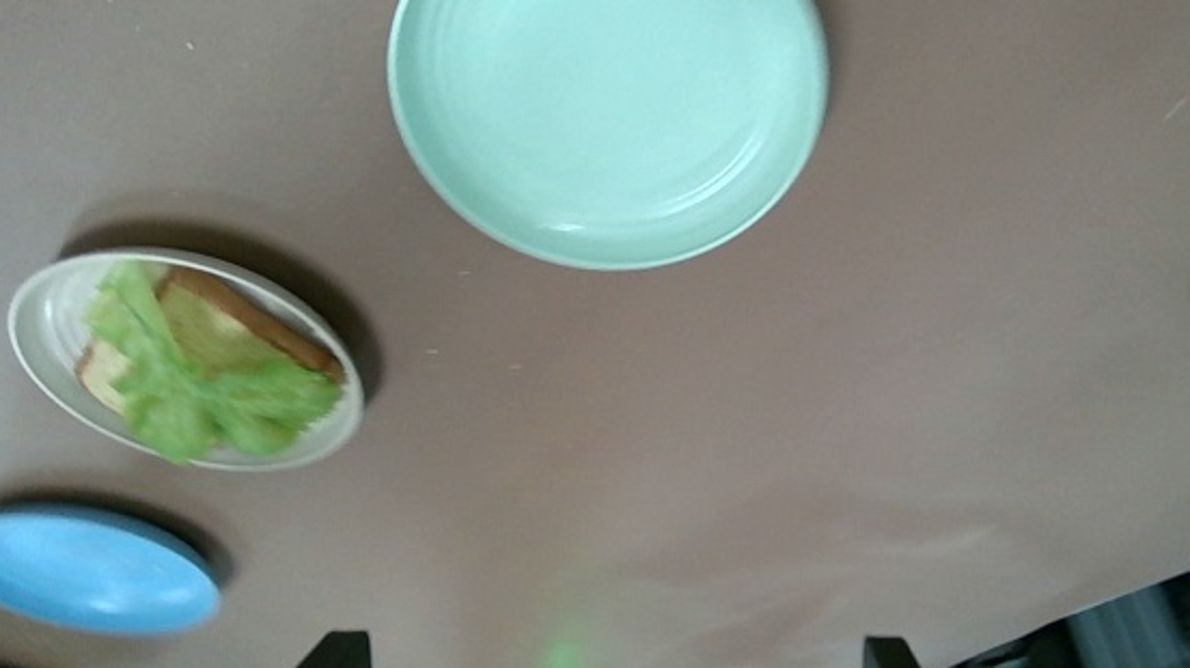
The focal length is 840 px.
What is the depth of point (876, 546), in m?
0.738
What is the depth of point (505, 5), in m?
0.371
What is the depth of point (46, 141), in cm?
42.6
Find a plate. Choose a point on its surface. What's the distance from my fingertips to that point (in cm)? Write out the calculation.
Where the fingertips would meet: at (627, 654), depth ≈ 16.4 cm
Plate: at (606, 46), depth ≈ 38.7 cm
Forward = object depth - fingertip depth = 38.7 - 16.4 = 22.3 cm
Right of the fingertips ≈ -2.4 cm
Down from the fingertips ≈ -20.2 cm
Total distance = √(forward² + right² + down²) = √(22.3² + (-2.4)² + (-20.2)²) = 30.2 cm
